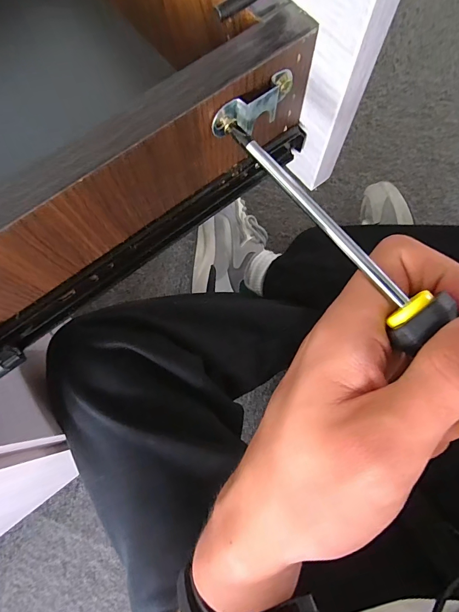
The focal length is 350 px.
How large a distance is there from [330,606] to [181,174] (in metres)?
0.38

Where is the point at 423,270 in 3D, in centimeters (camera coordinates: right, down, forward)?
(6.9, -1.3, 12.4)

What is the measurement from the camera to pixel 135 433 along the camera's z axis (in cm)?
28.9

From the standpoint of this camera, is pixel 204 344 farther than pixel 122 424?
Yes

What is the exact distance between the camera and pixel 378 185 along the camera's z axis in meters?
0.56

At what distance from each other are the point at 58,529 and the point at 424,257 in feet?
2.02

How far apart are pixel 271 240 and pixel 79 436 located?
466mm

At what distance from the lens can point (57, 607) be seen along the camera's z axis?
0.49 m

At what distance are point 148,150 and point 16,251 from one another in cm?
6.2

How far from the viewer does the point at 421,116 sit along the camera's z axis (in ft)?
2.32

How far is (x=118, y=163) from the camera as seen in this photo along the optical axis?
12.6 centimetres

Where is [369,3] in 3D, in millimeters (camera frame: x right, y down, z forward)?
(47, -101, 115)

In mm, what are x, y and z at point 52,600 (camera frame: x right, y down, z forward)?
(-250, 417, 491)

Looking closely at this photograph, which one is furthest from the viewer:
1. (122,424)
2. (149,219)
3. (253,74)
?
(122,424)

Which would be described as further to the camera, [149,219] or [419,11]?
[419,11]

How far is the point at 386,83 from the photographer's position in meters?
0.73

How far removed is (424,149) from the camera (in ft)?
2.24

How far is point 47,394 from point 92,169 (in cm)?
24.3

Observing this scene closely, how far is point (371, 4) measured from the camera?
11.5cm

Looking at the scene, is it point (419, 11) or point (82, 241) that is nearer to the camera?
point (82, 241)

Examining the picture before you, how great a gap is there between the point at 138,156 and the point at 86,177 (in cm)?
2.1

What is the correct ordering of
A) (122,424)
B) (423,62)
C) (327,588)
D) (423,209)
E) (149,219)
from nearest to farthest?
1. (149,219)
2. (122,424)
3. (327,588)
4. (423,209)
5. (423,62)

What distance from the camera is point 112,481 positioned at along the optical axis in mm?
292
